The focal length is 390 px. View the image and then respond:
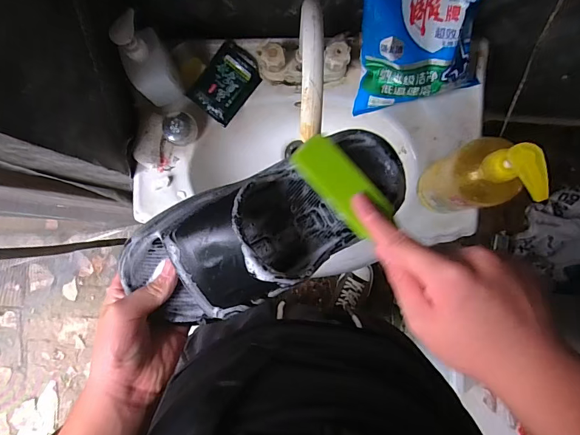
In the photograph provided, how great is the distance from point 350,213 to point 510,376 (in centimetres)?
16.1

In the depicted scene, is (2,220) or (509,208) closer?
(2,220)

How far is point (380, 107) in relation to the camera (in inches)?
25.55

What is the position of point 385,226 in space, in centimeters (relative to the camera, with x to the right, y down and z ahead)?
(7.8, 0.8, 32.8)

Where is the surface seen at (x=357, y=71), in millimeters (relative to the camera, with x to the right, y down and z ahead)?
(111, -243, 664)

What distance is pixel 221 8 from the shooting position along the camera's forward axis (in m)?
0.606

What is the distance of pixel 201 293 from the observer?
0.338m

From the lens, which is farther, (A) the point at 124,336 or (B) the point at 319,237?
(B) the point at 319,237

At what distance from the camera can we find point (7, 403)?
4.645 ft

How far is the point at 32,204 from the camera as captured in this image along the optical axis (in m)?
0.639

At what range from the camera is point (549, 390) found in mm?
272

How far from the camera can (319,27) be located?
1.369 ft

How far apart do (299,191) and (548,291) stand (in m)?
1.288

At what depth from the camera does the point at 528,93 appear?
91.1 centimetres

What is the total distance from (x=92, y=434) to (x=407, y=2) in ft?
2.001

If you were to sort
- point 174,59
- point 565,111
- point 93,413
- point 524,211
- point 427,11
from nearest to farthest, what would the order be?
point 93,413 → point 427,11 → point 174,59 → point 565,111 → point 524,211

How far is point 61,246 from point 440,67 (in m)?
0.743

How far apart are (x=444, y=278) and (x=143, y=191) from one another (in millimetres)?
545

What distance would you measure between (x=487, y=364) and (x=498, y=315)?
0.037 meters

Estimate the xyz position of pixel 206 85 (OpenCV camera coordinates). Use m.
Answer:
(-0.146, -0.227, 0.662)

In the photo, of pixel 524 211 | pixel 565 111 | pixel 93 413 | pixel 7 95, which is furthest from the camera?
pixel 524 211

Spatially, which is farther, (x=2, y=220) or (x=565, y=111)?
(x=565, y=111)

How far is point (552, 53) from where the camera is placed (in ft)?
2.513
